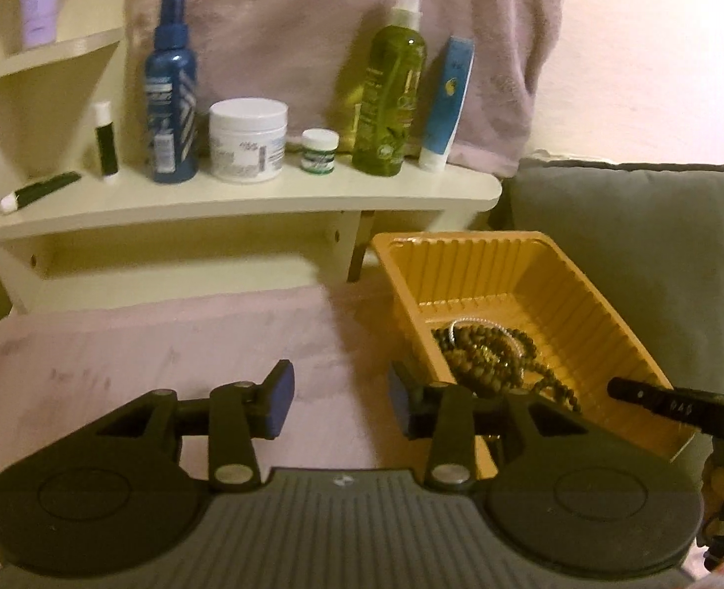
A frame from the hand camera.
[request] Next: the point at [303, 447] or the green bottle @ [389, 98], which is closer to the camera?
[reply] the point at [303, 447]
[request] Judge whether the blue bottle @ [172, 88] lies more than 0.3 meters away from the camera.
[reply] no
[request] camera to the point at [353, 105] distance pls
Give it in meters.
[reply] 0.311 meters
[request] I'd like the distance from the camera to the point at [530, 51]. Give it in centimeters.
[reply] 31.5 centimeters
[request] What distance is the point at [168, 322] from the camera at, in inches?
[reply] 10.8 inches
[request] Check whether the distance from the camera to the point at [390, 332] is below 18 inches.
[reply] yes
